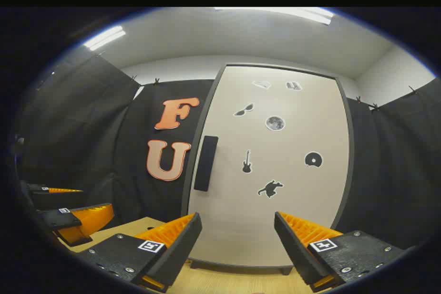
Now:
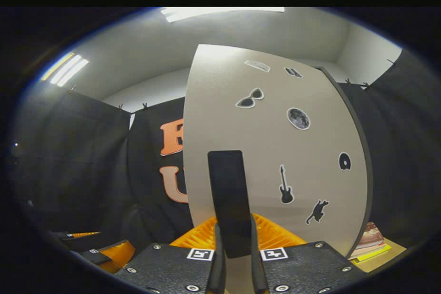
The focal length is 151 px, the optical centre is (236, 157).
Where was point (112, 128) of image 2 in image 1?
[117, 95]
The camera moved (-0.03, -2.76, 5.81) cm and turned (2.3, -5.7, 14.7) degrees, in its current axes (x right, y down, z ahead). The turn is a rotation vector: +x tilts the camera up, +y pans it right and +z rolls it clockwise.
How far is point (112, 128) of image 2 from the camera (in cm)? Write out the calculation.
Match in image 1: (117, 95)
Lens distortion: too large to triangulate
Depth by eye ~ 76.5 cm
